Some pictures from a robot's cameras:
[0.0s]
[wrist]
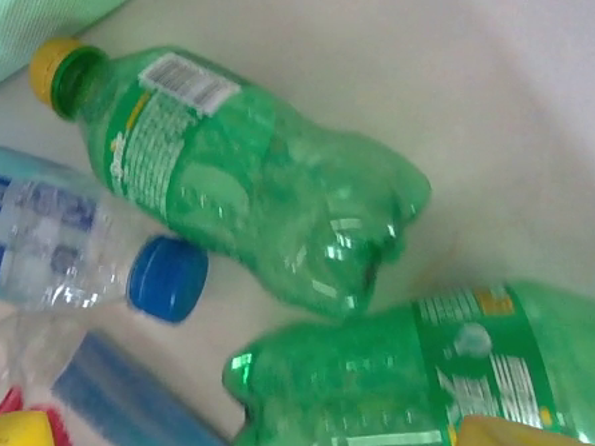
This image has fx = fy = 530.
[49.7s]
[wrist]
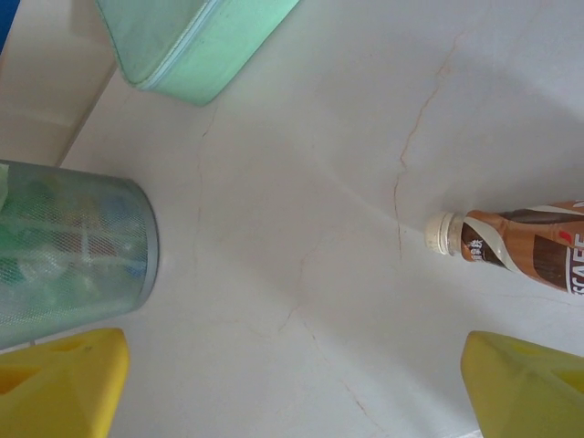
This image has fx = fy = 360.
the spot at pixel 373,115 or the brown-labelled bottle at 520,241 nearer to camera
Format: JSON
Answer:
{"value": "brown-labelled bottle at 520,241"}
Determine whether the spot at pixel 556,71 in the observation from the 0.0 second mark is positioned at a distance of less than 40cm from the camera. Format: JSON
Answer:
{"value": true}
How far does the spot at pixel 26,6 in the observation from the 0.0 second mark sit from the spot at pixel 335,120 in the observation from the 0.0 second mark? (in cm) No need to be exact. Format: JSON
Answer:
{"value_cm": 13}
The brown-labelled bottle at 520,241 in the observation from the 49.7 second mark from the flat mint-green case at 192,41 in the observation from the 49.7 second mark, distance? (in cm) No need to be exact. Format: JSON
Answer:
{"value_cm": 33}
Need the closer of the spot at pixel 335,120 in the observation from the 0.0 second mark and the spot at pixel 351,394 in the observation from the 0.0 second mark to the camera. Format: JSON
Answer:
{"value": "spot at pixel 351,394 in the observation from the 0.0 second mark"}
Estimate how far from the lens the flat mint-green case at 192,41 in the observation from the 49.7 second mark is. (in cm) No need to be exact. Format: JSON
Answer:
{"value_cm": 35}
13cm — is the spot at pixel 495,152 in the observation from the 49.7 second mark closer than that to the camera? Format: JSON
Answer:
{"value": false}
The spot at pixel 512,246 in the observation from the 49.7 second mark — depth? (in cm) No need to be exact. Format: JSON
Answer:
{"value_cm": 22}
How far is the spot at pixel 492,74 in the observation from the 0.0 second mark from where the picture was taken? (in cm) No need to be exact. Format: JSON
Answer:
{"value_cm": 20}
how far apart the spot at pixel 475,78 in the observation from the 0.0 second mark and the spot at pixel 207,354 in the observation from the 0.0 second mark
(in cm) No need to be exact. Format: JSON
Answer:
{"value_cm": 16}
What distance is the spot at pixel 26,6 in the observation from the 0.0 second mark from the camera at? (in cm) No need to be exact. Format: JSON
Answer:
{"value_cm": 20}
